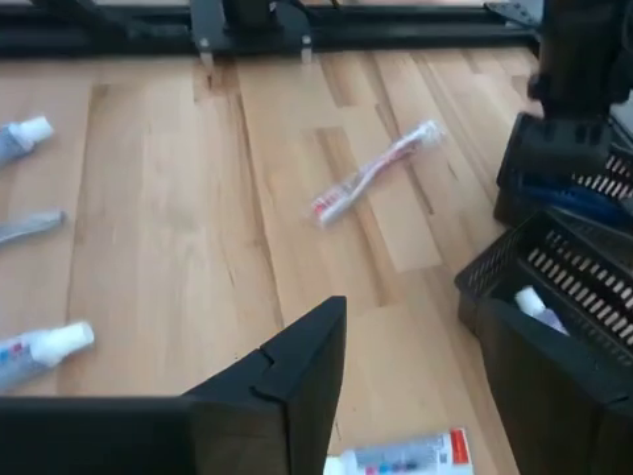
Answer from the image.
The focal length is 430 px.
Q1. Coming at the small white toothpaste tube located at (5, 363) from the side opposite the gripper: is that from the right or left in the image?
A1. Left.

Q2. Which way would a fan aimed from the white mini toothpaste tube located at (526, 297) at the small white toothpaste tube located at (5, 363) push the air, left or right as seen by the camera?
A2. Left.

Q3. To push the white mini toothpaste tube located at (526, 297) away from the gripper, which side of it should your hand go on, left or right, as seen from the camera?
A3. Left.

